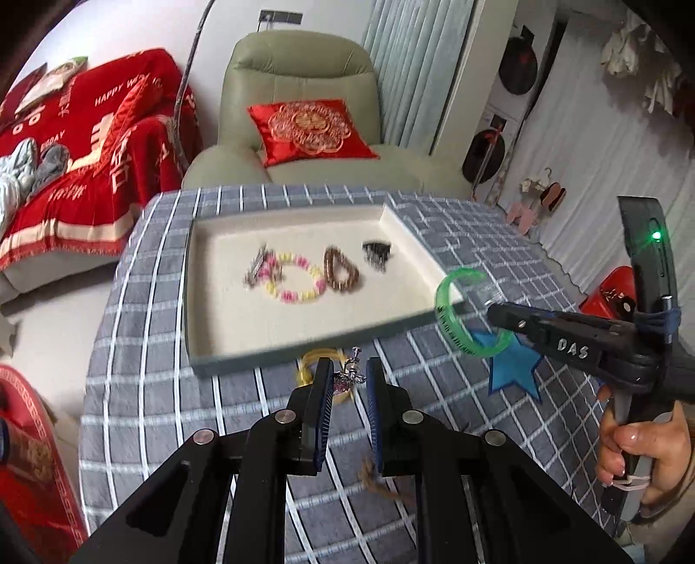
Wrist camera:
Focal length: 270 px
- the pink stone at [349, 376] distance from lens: 5 in
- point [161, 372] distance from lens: 8 in
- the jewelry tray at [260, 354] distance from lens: 8 in
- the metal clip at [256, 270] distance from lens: 11 in
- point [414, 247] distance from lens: 14 in
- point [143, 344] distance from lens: 8 in
